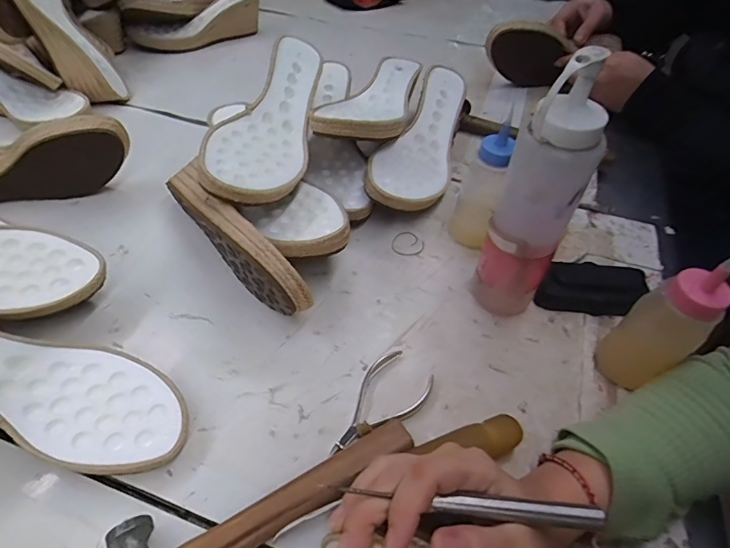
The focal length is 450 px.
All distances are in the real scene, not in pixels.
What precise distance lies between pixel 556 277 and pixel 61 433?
0.424m

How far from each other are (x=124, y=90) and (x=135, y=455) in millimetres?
574

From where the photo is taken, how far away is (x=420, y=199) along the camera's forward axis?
1.558 feet

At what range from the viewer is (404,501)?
0.727 ft

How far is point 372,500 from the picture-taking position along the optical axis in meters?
0.235

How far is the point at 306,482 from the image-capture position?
30.6cm

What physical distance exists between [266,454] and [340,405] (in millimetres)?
66

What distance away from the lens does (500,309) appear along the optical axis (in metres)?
0.421

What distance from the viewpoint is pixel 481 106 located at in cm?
69.4

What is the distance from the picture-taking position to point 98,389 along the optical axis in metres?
0.339

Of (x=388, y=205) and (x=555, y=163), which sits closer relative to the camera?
(x=555, y=163)

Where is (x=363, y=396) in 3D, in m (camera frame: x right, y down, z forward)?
(-0.001, 0.099, 0.365)

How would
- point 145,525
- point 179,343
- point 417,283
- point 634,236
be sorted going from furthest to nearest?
point 634,236 → point 417,283 → point 179,343 → point 145,525

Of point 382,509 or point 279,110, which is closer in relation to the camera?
point 382,509

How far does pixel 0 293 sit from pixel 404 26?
0.832 m

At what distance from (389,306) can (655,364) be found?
223 millimetres

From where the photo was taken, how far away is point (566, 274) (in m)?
0.431

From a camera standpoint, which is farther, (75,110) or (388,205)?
(75,110)

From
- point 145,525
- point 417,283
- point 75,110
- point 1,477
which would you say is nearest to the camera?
point 145,525

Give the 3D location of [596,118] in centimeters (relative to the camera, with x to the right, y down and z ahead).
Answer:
(15.0, -10.0, 29.0)

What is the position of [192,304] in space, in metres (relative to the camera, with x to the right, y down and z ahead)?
(-0.163, 0.029, 0.426)

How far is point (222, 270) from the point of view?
1.471 ft

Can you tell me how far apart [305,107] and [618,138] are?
48.1cm
